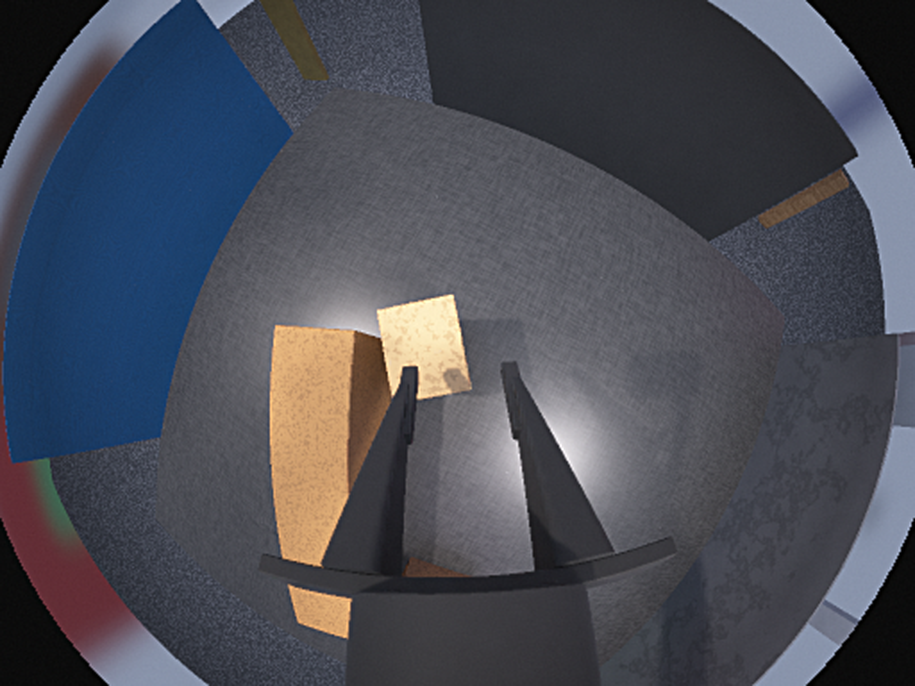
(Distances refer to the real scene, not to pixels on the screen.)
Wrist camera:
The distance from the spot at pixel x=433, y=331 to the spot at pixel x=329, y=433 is 8.5cm.
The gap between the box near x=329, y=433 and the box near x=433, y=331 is 1.5cm.
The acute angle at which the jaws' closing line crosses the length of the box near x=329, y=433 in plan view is 83 degrees.
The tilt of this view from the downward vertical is 4 degrees.
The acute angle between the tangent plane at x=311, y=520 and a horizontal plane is 0 degrees.
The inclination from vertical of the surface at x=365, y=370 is 0 degrees.
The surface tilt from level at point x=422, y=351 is 0 degrees.
